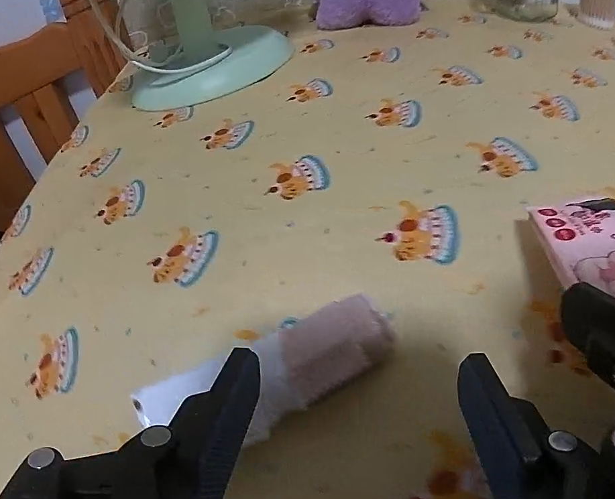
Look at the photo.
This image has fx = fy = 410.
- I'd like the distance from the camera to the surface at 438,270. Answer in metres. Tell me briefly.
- The camera sees the surface at 438,270 at a depth of 0.168 m.
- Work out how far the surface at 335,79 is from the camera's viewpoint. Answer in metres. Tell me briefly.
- From where the picture was taken, the surface at 335,79 is about 0.318 m away.
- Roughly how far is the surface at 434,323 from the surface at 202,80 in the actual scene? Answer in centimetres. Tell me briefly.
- The real-world distance between the surface at 434,323 and the surface at 202,80 is approximately 29.7 cm.
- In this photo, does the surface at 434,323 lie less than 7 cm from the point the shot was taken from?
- No
